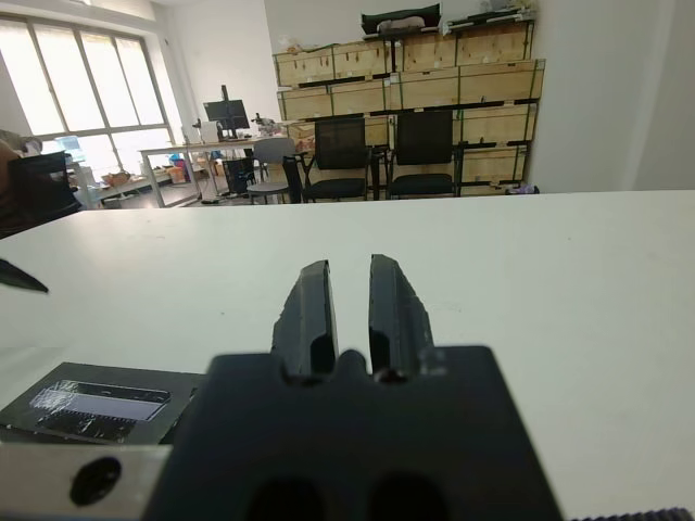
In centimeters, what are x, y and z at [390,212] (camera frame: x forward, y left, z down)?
(60.5, -5.9, -12.5)

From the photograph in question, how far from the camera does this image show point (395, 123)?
230.1 cm

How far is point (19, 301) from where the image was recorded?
381 millimetres

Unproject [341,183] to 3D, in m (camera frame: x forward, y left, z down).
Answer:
(2.213, 0.119, -0.651)

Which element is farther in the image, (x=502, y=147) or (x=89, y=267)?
(x=502, y=147)

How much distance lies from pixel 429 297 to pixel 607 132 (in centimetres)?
255.3

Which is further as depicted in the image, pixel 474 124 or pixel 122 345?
pixel 474 124

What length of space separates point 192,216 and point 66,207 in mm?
1953

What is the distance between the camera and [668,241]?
15.52 inches

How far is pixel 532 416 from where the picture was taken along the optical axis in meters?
0.18

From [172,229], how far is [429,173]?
2093 mm

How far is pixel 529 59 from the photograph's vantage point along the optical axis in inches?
86.78

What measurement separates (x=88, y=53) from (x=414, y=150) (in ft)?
13.26

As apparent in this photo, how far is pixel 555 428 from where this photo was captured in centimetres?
17.7

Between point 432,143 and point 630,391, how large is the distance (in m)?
2.31

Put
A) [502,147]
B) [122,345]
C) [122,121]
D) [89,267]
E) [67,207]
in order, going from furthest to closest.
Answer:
[122,121] → [502,147] → [67,207] → [89,267] → [122,345]

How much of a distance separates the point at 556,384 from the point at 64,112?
4.89 meters

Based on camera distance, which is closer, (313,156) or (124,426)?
(124,426)

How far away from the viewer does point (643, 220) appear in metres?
0.46

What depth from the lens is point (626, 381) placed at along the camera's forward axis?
20.3 centimetres

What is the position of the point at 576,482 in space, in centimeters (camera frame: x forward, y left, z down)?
(15.1, -10.3, 9.7)

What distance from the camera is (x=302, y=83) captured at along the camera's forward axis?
2.62 meters

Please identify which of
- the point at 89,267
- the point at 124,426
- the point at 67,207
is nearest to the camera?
the point at 124,426
